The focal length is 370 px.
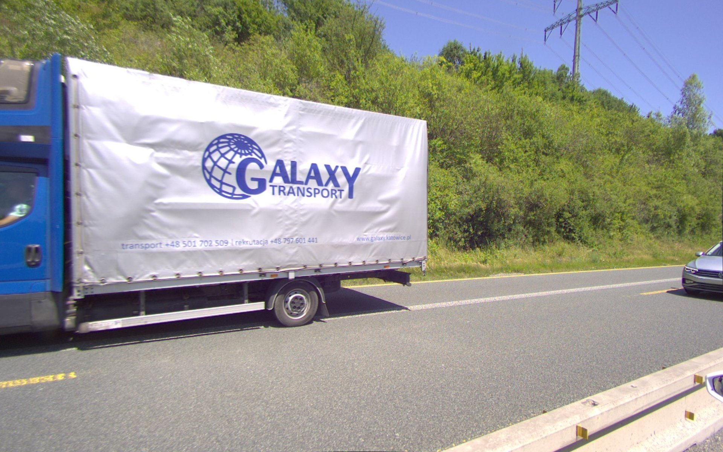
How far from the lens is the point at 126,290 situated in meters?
4.36

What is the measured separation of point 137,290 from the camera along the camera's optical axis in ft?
14.6

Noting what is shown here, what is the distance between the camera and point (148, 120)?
4.42 meters

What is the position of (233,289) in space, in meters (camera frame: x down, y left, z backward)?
(0.85, 1.92, -5.43)

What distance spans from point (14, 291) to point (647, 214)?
3367 cm

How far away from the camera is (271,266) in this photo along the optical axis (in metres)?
5.10

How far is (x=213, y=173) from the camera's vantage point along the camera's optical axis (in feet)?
15.3

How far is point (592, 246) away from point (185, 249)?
20.8 metres

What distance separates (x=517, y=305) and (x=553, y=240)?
14.6 m

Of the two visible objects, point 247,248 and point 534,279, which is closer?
point 247,248

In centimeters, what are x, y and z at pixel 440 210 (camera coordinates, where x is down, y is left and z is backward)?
(-32, -137, -665)

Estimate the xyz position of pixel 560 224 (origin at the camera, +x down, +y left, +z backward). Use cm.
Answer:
(-21, -1091, -2067)

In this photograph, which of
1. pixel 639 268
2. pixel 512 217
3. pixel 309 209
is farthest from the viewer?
pixel 512 217

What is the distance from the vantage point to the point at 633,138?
34483 mm

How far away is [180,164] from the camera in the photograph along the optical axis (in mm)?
4536

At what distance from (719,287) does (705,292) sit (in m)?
1.38

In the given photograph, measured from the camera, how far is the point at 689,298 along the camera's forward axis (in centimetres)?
847

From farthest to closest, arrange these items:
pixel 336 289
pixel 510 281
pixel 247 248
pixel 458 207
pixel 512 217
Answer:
pixel 512 217 > pixel 510 281 > pixel 458 207 > pixel 336 289 > pixel 247 248

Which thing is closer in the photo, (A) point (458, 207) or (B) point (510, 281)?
(A) point (458, 207)

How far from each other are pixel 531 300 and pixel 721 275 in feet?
19.2

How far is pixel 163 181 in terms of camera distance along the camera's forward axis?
468cm

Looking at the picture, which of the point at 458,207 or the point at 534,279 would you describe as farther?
the point at 534,279

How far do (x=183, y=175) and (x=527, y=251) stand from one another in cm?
1708
